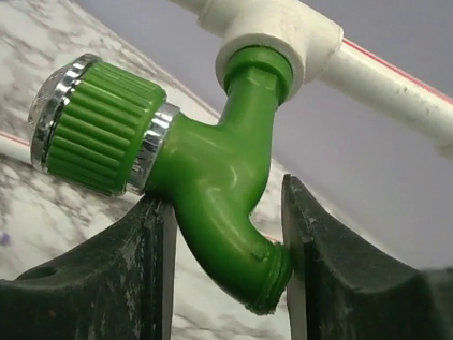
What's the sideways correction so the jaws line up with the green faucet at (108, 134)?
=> 3.1 centimetres left or so.
